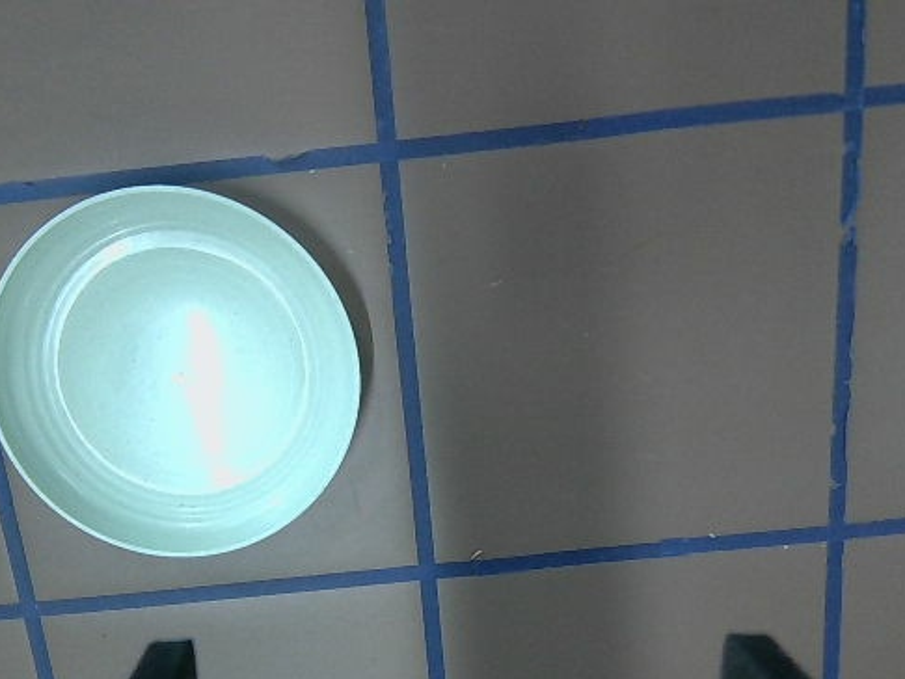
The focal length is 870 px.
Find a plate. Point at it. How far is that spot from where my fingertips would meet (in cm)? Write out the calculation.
Where the fingertips would meet: pixel (457, 654), depth ≈ 15.9 cm
Plate: pixel (170, 354), depth ≈ 47.1 cm
Ahead = object depth - fingertip depth = 47.1 - 15.9 = 31.2 cm
Right of the fingertips ≈ -13.3 cm
Down from the fingertips ≈ -8.7 cm
Total distance = √(ahead² + right² + down²) = √(31.2² + (-13.3)² + (-8.7)²) = 35.0 cm
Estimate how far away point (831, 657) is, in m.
0.528
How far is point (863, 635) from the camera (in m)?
0.523
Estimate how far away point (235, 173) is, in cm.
45.2
